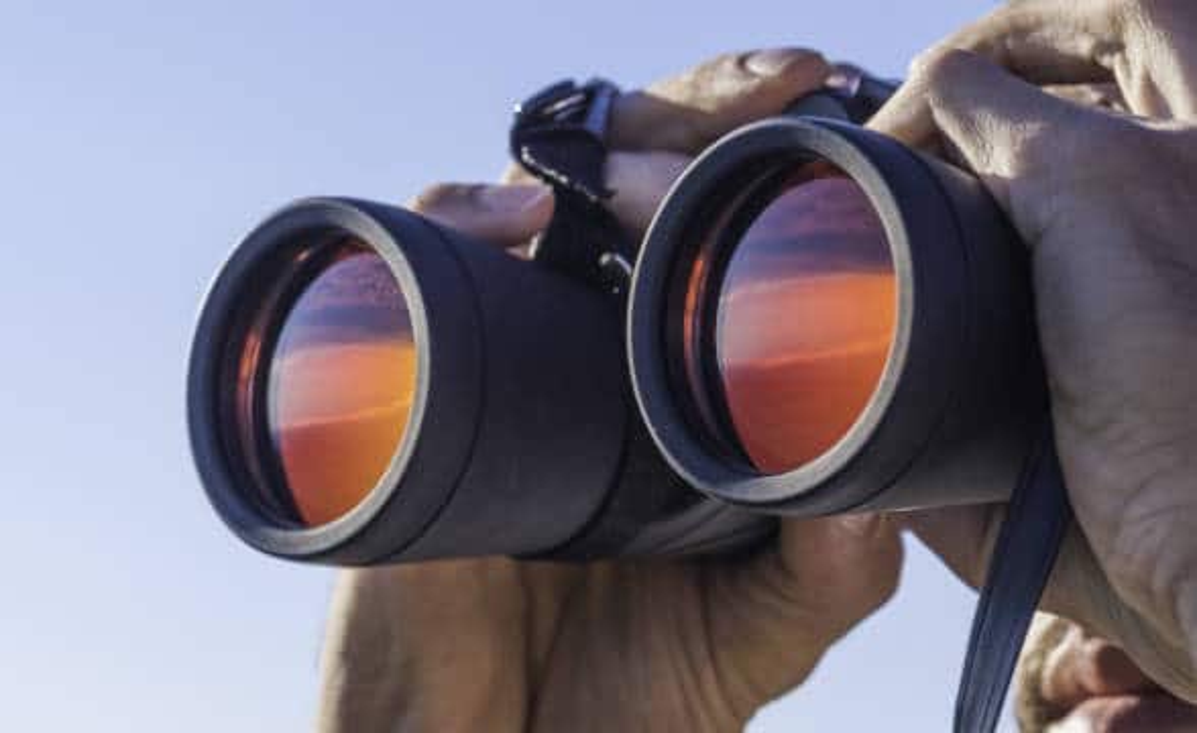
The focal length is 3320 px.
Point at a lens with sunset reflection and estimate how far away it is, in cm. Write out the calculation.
Pixel: (803, 318)
Edges: (774, 473), (831, 167)
Apparent size = √((831 - 774)² + (473 - 167)²) = 311 px
Physical size ≈ 4.8 cm
Depth = focal length · physical size / apparent size = 3320 · 4.8 / 311 = 51.2 cm
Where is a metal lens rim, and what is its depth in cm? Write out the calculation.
Pixel: (678, 257)
Edges: (748, 501), (764, 123)
Apparent size = √((764 - 748)² + (501 - 123)²) = 378 px
Physical size ≈ 5.9 cm
Depth = focal length · physical size / apparent size = 3320 · 5.9 / 378 = 51.8 cm
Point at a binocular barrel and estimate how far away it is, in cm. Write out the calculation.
Pixel: (424, 404)
Edges: (200, 326), (770, 522)
Apparent size = √((770 - 200)² + (522 - 326)²) = 603 px
Physical size ≈ 10.2 cm
Depth = focal length · physical size / apparent size = 3320 · 10.2 / 603 = 56.2 cm
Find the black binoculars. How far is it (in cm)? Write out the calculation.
Pixel: (615, 371)
Edges: (194, 408), (1031, 304)
Apparent size = √((1031 - 194)² + (408 - 304)²) = 843 px
Physical size ≈ 13.5 cm
Depth = focal length · physical size / apparent size = 3320 · 13.5 / 843 = 53.2 cm
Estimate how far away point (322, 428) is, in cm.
56.4
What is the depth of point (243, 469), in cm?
57.1
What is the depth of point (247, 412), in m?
0.58
